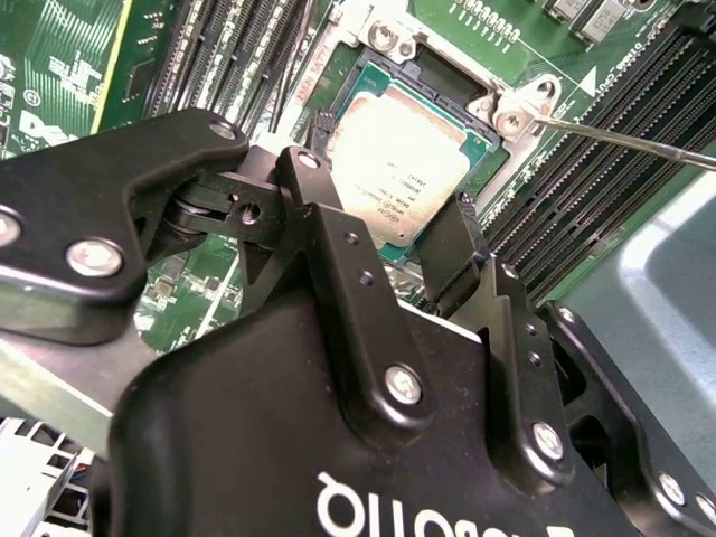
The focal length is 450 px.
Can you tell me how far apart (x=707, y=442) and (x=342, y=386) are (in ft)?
0.345

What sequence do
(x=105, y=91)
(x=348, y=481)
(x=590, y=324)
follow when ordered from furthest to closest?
(x=590, y=324)
(x=105, y=91)
(x=348, y=481)

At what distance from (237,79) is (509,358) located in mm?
111

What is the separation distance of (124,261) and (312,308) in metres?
0.033

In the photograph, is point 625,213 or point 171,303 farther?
point 171,303

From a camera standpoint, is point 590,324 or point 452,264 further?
point 590,324

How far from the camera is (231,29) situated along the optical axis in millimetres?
127

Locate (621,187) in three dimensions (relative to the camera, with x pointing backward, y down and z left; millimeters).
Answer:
(-150, -27, -91)

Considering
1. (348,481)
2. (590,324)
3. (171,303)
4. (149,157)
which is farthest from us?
(171,303)

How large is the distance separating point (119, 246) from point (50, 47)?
110 mm

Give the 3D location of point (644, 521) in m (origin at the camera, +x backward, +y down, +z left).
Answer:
(-0.082, 0.048, -0.054)

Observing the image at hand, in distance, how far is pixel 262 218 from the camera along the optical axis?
0.116 meters

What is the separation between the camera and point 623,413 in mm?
97

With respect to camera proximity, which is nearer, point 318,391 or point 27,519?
point 318,391

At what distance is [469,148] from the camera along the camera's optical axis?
140mm

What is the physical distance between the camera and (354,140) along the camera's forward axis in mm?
138

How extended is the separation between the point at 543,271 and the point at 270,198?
111 millimetres

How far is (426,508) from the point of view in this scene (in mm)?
62

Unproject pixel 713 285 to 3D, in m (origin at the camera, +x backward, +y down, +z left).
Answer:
(-0.133, 0.006, -0.109)

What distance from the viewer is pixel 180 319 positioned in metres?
0.194

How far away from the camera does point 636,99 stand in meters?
0.134

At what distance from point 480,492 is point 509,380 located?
0.077ft

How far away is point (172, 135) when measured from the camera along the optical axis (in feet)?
0.315
